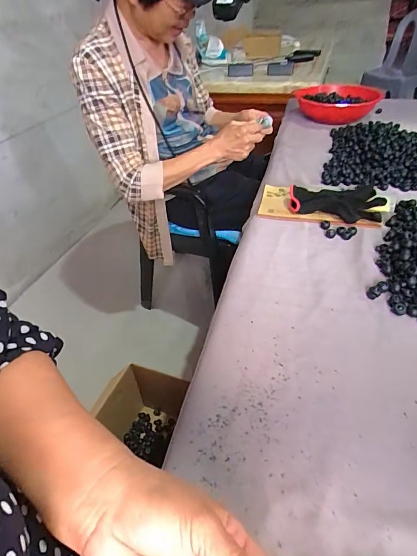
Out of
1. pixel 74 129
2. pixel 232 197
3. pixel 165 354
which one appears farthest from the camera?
pixel 74 129

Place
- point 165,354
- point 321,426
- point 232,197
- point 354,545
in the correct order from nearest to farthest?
point 354,545, point 321,426, point 232,197, point 165,354

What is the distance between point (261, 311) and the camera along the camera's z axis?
463 millimetres

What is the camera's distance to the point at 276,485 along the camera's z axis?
304mm

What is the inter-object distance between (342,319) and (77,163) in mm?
1366

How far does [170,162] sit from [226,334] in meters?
0.526

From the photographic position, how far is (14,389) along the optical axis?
267 mm

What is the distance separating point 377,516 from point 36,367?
0.302 meters

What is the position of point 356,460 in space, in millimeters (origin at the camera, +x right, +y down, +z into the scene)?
(134, 165, 319)

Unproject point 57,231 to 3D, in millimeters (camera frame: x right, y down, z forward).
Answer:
(-629, -193, 1459)

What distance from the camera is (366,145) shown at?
0.841 meters

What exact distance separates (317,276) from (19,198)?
1160mm

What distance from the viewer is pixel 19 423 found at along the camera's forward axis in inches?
9.90

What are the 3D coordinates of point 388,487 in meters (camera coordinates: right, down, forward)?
(0.154, 0.179, 0.299)

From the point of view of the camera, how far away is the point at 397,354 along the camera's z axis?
0.404 metres

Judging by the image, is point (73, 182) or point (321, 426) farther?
point (73, 182)

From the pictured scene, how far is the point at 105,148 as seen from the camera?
2.533 feet

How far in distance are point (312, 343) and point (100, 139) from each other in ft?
2.069

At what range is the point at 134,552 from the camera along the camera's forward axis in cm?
20.1

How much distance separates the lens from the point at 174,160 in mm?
821

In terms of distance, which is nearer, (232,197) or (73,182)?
(232,197)

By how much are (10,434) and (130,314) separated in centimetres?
99.3

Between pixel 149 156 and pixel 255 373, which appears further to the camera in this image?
pixel 149 156
